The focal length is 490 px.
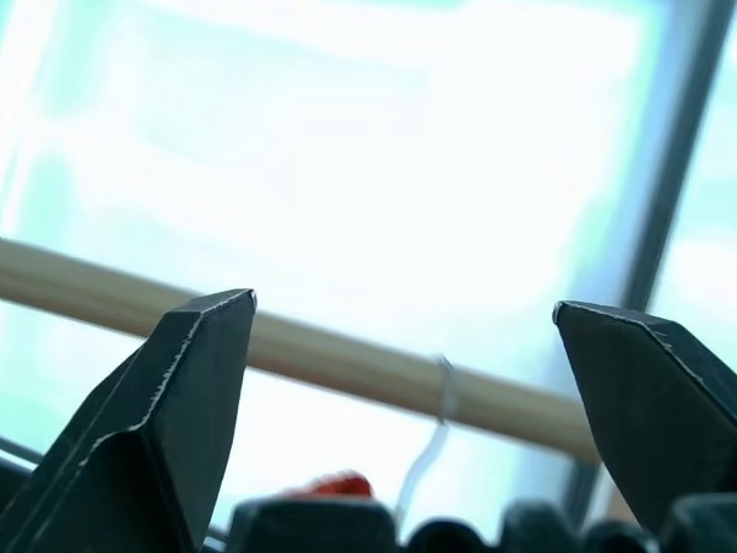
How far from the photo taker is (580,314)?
97 mm

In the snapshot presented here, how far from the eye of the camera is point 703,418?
0.063m

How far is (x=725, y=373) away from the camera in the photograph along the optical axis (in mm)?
66

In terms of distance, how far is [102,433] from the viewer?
0.057 metres

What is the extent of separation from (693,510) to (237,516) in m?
0.050

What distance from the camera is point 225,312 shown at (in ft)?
0.272

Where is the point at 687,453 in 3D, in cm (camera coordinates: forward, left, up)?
(6.6, -4.4, -2.4)

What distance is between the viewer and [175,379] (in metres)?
0.064

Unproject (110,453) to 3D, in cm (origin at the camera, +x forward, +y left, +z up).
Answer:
(5.7, 3.1, -2.1)

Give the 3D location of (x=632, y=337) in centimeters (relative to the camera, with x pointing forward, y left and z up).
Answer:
(7.8, -4.3, -1.0)

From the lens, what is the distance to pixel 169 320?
0.248 ft

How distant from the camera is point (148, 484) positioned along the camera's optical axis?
61 millimetres

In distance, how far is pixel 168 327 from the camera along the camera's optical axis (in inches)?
2.90

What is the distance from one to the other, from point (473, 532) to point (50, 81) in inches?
40.62

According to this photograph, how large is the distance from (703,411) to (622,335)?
2.0 centimetres

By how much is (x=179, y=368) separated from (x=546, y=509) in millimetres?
50
